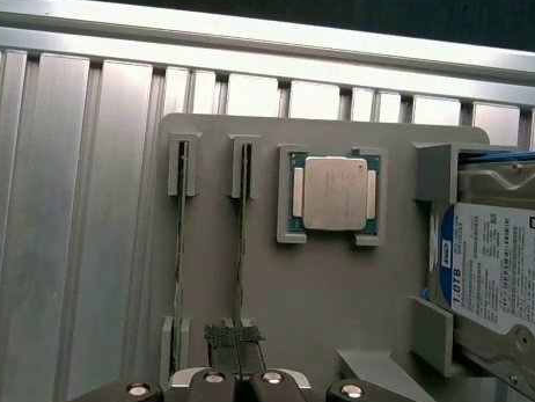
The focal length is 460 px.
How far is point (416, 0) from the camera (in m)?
1.178
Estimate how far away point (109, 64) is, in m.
0.291
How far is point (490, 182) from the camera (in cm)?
22.0
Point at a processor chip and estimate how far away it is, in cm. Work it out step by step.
Position in the image: (336, 180)
Endpoints: (335, 156), (335, 229)
Size in pixels = 229 - 156 = 73 px
Actual size ≈ 4.3 cm
Depth = focal length · actual size / size in pixels = 460 · 4.3 / 73 = 27.1 cm
